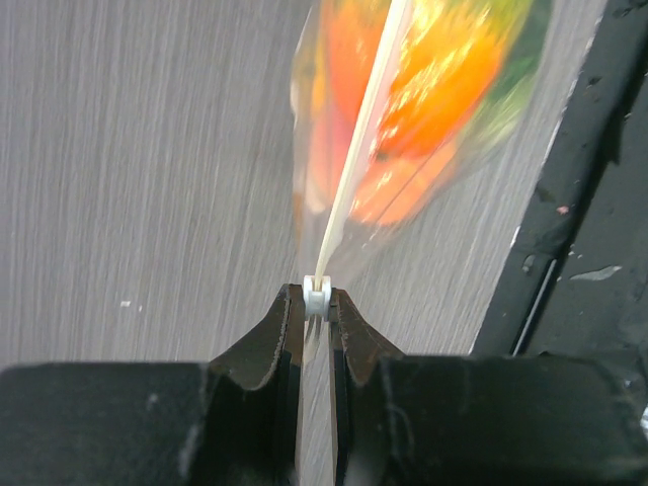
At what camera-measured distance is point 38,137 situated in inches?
15.22

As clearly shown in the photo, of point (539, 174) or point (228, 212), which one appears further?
point (228, 212)

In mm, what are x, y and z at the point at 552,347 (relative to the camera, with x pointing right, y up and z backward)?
(190, -86, -330)

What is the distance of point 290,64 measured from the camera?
12.86 inches

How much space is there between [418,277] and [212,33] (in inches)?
10.70

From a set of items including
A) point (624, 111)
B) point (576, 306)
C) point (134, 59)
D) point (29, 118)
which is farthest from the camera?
point (29, 118)

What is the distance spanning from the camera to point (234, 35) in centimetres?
33.1

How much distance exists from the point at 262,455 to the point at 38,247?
455 millimetres

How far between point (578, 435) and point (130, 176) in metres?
0.41

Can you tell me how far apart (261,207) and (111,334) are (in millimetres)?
220

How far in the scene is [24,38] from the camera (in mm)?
369

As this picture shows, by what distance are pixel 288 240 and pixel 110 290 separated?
19.9 cm

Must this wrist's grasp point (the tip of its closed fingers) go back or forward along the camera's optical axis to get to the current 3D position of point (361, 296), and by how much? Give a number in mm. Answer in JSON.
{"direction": "forward", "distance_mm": 205}

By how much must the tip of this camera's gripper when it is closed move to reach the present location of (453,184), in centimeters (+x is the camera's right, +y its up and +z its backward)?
(10.7, 6.7, -17.1)

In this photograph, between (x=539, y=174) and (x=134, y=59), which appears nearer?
(x=539, y=174)

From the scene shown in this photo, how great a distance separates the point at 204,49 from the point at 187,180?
114 millimetres

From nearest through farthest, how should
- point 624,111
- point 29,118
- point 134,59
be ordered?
point 624,111, point 134,59, point 29,118

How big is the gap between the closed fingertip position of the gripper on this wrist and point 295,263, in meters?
0.21

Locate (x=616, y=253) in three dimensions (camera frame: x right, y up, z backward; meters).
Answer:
(0.226, -0.006, -0.305)

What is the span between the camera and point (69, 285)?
1.360ft

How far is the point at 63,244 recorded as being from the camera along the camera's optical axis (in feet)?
1.33

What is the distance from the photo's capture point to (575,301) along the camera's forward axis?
31.8cm

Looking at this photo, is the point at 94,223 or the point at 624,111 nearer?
the point at 624,111

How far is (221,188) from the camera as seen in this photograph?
360 mm

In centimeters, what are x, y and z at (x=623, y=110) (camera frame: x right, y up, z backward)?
(22.1, 10.0, -29.2)

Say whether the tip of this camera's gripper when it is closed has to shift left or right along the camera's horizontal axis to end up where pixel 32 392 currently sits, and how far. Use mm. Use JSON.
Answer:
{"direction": "left", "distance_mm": 21}

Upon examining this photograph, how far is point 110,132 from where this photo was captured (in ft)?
1.22
